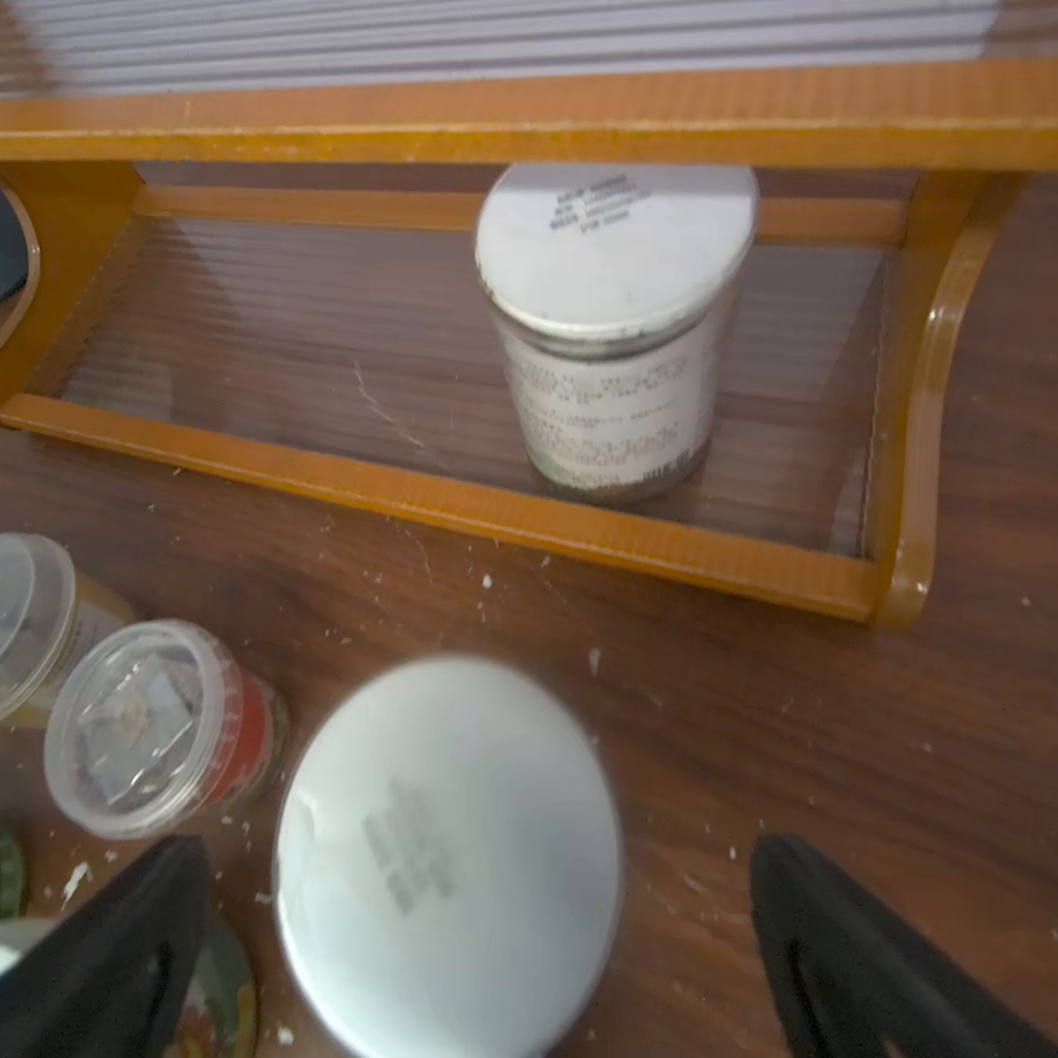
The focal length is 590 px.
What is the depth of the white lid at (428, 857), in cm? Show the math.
Physical size ≈ 8.5 cm
Opposite edges: (276, 857), (621, 857)
Size in pixels = 621 − 276 = 345 px
Depth = focal length × physical size / size in pixels = 590 × 8.5 / 345 = 14.5 cm
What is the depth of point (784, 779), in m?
0.215
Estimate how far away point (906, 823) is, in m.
0.202
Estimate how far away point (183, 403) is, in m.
0.364
